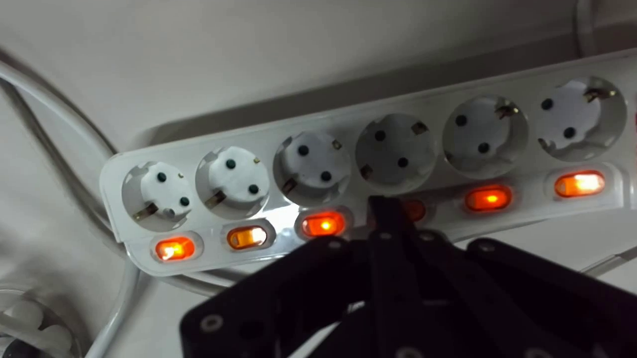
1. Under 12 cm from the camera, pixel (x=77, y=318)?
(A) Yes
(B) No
B
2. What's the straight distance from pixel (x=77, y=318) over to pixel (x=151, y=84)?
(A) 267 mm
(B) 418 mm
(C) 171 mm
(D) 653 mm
C
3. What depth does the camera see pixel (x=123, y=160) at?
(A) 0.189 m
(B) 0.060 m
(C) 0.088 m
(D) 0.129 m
A
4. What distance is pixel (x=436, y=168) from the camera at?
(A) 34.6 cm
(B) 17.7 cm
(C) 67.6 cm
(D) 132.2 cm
B
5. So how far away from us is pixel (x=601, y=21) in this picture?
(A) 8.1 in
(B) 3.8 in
A
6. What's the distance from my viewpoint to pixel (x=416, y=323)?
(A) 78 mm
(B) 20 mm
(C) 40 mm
A
